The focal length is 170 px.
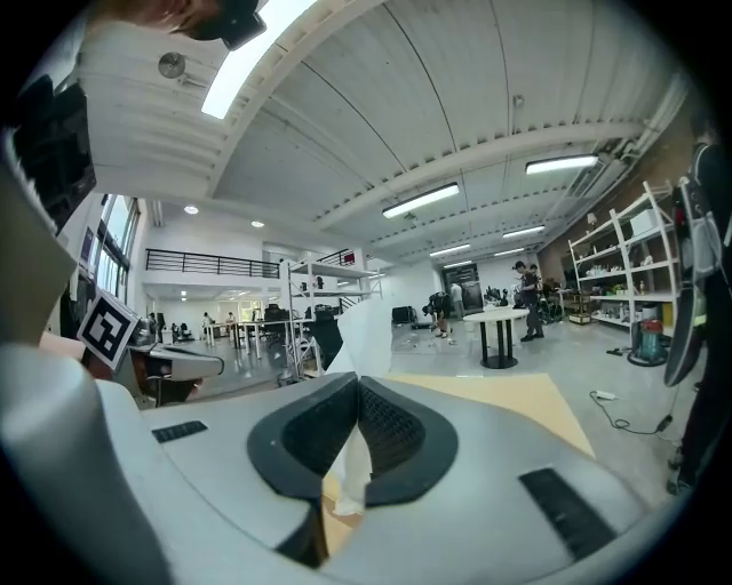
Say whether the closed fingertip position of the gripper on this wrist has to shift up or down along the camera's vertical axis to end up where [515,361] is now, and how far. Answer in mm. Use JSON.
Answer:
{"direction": "down", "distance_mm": 954}

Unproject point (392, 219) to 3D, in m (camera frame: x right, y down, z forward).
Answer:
(0.639, -1.502, 3.456)

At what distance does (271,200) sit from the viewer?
7.472 feet

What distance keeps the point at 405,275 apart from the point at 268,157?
188.51 inches

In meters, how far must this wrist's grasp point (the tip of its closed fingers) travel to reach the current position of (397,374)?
0.824

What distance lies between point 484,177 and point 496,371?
2.908 m

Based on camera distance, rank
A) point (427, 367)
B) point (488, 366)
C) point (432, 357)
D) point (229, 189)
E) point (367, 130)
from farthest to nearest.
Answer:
point (432, 357), point (427, 367), point (488, 366), point (229, 189), point (367, 130)

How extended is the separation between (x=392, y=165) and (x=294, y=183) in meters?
1.322

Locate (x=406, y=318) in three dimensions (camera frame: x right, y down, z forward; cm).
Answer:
(141.9, 86.2, 543.4)

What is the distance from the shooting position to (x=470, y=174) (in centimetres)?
208.5

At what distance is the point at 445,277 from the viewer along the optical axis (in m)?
5.359

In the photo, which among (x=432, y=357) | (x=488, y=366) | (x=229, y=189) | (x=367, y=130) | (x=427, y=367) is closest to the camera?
(x=367, y=130)

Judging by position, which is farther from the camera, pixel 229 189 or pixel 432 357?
pixel 432 357

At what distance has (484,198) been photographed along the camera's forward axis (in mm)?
2689

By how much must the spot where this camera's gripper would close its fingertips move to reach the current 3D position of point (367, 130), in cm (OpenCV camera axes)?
(6.2, -169.2, 128.7)

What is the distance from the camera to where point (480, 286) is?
4.883 meters

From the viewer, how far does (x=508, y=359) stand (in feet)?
6.665

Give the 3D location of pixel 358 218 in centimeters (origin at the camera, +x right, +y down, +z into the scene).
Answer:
(-7.5, -144.0, 328.1)

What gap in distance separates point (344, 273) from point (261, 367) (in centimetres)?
223.6

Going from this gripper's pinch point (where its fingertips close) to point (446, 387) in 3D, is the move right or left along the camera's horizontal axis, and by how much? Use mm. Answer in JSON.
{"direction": "right", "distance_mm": 337}

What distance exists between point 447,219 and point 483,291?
2863 mm

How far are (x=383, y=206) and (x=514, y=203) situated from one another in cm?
282.1

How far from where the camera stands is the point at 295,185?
2081mm

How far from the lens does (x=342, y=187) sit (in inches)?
90.34

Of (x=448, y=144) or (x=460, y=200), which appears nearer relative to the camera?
(x=448, y=144)

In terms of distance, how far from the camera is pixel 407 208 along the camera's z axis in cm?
237.8

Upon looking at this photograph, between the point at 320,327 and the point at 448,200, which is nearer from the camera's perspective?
the point at 320,327
